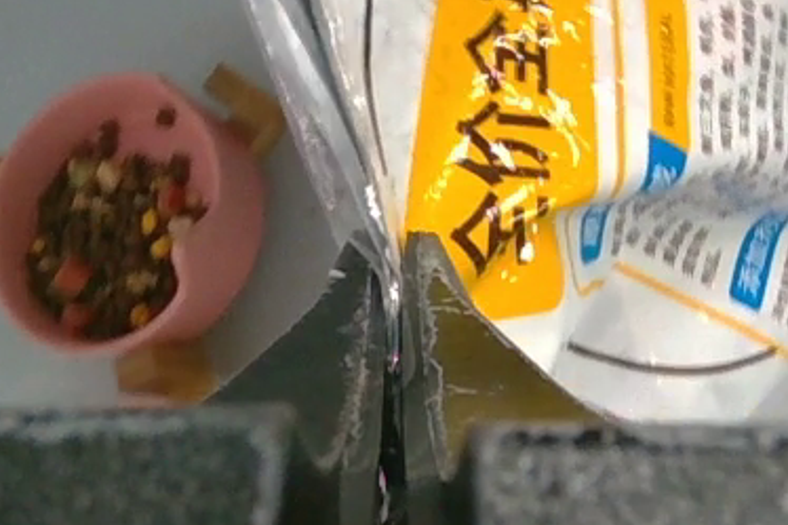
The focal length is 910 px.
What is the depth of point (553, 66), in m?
0.160
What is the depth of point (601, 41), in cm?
16.7
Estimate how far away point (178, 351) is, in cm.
40.1
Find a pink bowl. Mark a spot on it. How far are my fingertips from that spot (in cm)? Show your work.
Where the fingertips would meet: pixel (401, 256), depth ≈ 14.9 cm
Pink bowl: pixel (127, 95), depth ≈ 42.7 cm
Ahead = object depth − fingertip depth = 42.7 − 14.9 = 27.8 cm
Right of the fingertips ≈ -13.2 cm
Down from the fingertips ≈ -4.0 cm
Total distance = √(ahead² + right² + down²) = √(27.8² + (-13.2)² + (-4.0)²) = 31.0 cm
